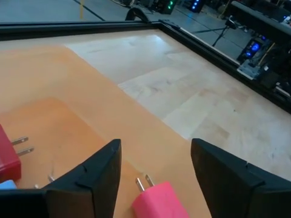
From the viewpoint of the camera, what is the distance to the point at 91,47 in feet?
1.255

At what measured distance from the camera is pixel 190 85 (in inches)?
16.75

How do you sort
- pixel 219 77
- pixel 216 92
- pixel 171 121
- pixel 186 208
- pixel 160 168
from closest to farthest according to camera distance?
pixel 186 208 → pixel 160 168 → pixel 171 121 → pixel 216 92 → pixel 219 77

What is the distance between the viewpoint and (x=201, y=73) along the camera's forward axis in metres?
0.506

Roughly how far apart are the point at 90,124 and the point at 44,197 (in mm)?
209

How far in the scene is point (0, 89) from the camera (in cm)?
22.1

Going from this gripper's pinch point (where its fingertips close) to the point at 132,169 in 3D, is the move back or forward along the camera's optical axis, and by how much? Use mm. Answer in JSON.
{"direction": "forward", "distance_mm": 105}

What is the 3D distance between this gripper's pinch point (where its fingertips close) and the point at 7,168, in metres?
0.114

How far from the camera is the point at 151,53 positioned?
47.4 cm

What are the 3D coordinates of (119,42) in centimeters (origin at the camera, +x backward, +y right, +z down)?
(-45.1, -6.1, -15.3)

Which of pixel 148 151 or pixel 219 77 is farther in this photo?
pixel 219 77

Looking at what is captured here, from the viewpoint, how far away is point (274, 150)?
0.361 metres

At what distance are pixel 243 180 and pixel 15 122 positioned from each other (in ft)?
0.710

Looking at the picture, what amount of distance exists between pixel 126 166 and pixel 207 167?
0.140 meters

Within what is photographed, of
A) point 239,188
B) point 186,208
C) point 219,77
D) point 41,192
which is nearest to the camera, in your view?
point 41,192

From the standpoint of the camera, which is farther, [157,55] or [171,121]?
[157,55]

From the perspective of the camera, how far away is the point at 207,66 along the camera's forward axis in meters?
0.557

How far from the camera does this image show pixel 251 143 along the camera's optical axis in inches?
13.74

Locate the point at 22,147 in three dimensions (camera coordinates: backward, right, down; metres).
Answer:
(-0.183, -0.119, 0.037)

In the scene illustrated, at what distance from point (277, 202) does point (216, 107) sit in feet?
1.186

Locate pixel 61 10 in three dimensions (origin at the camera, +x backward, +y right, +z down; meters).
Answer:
(-2.674, -1.167, -1.368)

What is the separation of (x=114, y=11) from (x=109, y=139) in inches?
149.04

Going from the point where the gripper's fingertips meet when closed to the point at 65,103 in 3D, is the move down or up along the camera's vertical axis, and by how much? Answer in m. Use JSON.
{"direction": "up", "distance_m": 0.027}

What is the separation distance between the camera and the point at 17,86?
23.7 centimetres

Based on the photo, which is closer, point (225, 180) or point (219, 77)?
point (225, 180)

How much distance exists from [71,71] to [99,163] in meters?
0.259

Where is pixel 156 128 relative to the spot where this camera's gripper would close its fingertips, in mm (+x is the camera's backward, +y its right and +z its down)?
(-171, 9, 7)
